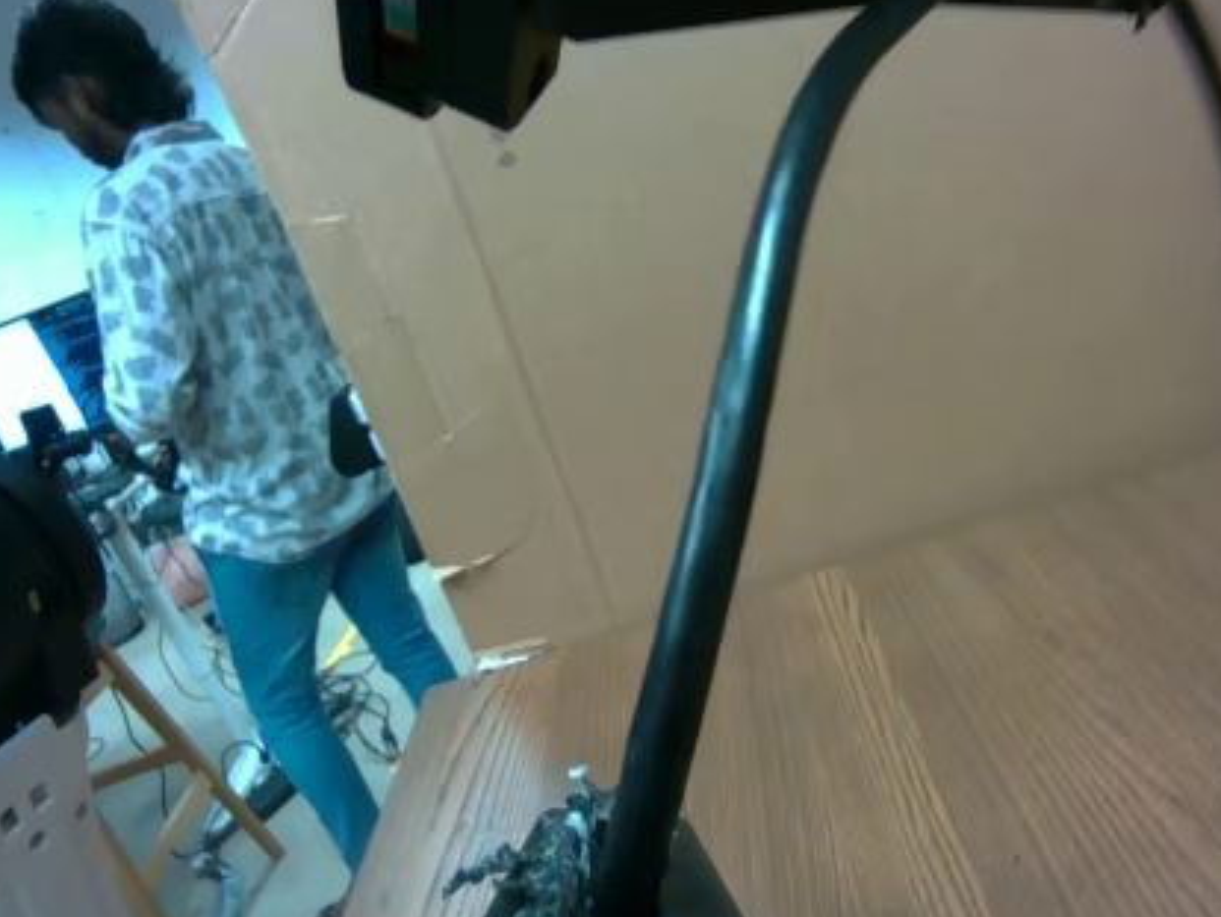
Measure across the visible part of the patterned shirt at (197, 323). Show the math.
True size ~ 68.9 cm
Opposite edges: (126, 157), (297, 555)
Size in the image = sqrt((297 - 126)**2 + (555 - 157)**2) = 433 px
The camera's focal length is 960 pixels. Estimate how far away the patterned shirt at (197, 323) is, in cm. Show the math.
Distance = focal length * true size / size in the image = 960 * 68.9 / 433 = 152.8 cm
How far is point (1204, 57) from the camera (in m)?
0.748
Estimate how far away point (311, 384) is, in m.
1.604
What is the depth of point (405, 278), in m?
0.825
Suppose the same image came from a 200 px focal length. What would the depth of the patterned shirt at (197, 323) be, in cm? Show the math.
Distance = focal length * true size / size in the image = 200 * 68.9 / 433 = 31.8 cm
